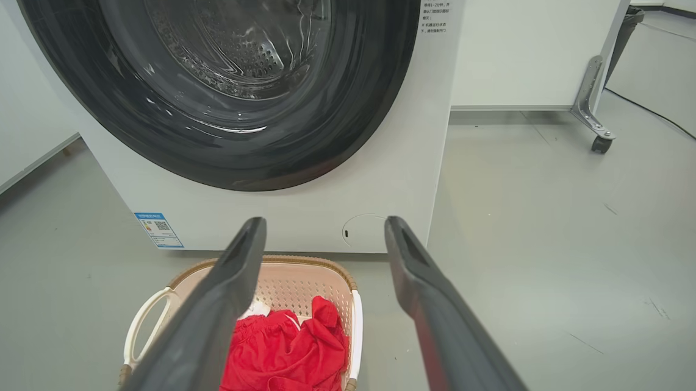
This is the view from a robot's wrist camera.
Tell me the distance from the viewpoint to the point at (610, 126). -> 105.3 cm
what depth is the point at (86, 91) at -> 41.2 cm
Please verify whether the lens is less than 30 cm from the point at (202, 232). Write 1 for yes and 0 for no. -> 0
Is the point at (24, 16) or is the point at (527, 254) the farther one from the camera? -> the point at (527, 254)
